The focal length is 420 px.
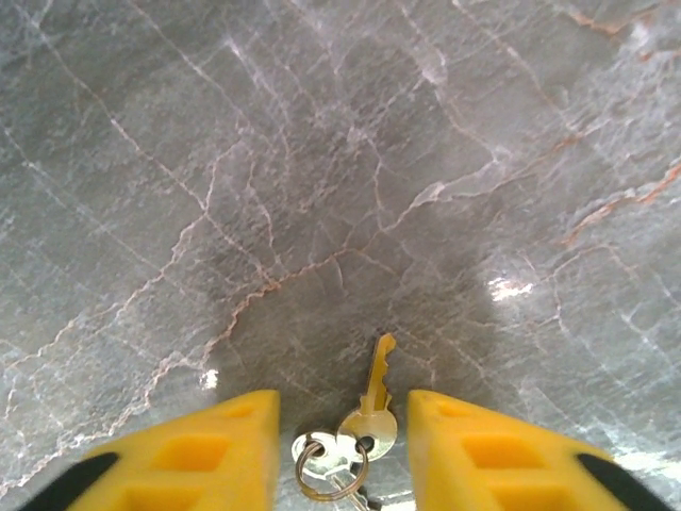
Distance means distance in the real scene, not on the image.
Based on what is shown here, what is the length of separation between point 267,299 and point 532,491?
56mm

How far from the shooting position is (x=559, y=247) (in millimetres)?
81

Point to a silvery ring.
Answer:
[302, 474]

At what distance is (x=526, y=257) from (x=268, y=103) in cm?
5.7

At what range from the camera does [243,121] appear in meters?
0.078

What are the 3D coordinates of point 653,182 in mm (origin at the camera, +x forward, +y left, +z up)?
(77, -58, 13)

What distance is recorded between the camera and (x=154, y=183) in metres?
0.081

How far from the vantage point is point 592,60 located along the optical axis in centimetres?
7.2

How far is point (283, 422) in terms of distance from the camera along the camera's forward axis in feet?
0.265

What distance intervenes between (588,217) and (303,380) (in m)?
0.067

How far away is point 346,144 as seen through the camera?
7.8cm

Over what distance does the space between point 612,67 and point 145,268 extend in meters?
0.096

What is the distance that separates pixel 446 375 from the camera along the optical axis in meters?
0.089

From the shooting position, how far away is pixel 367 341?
0.088 metres

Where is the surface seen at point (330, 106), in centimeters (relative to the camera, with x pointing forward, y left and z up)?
(7.6, 0.3, 2.7)
